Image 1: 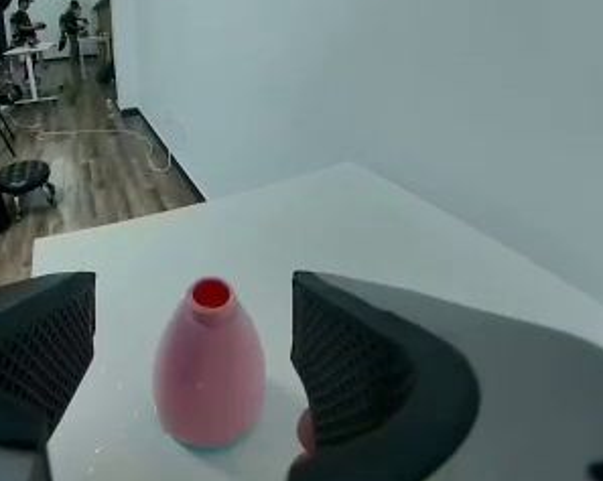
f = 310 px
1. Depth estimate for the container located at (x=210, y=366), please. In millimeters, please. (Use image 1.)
188 mm
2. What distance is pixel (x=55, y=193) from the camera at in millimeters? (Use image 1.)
1539 mm
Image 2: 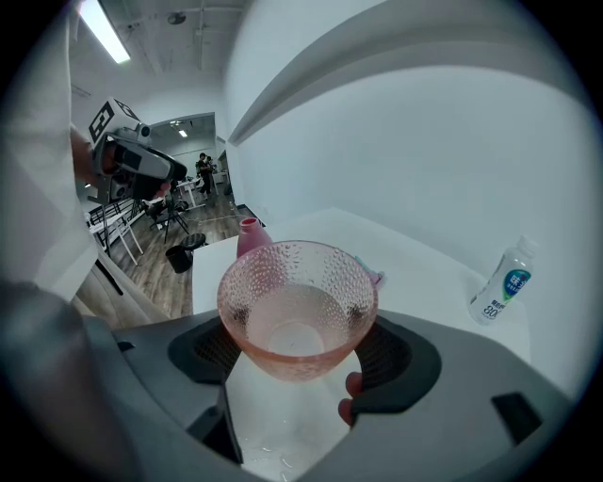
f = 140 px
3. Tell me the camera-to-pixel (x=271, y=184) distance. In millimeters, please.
1458 mm
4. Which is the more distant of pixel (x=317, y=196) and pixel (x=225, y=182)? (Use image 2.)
pixel (x=225, y=182)
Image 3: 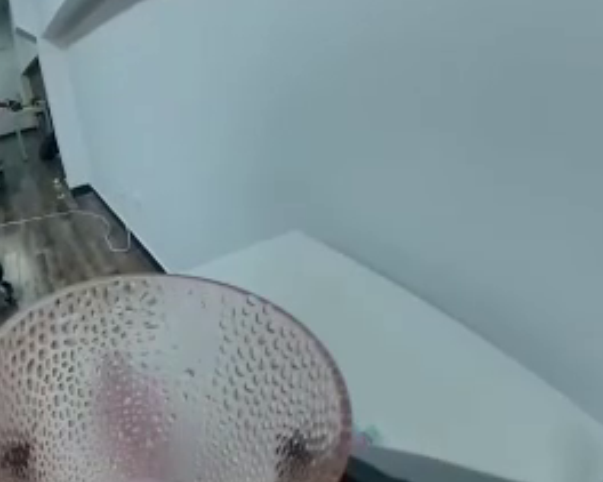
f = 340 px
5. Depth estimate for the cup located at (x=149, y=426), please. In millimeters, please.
87 mm
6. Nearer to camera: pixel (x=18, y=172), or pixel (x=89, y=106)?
pixel (x=89, y=106)
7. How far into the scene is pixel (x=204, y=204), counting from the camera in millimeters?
1154 mm
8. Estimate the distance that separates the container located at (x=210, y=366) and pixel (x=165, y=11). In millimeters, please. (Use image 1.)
2040 mm
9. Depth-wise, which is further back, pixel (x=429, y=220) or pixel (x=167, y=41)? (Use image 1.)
pixel (x=167, y=41)
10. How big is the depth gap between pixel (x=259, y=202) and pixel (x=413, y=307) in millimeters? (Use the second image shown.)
1802 mm
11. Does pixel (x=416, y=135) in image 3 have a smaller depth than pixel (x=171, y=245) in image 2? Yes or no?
yes
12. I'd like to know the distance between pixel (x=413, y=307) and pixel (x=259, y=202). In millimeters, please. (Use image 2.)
2069 mm
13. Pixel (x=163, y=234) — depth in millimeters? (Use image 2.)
2258 mm
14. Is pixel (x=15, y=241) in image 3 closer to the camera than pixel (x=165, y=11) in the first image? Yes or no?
no
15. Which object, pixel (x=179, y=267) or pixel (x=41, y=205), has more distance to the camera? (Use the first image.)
pixel (x=41, y=205)
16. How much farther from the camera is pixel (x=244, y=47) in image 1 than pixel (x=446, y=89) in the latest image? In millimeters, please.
416 mm
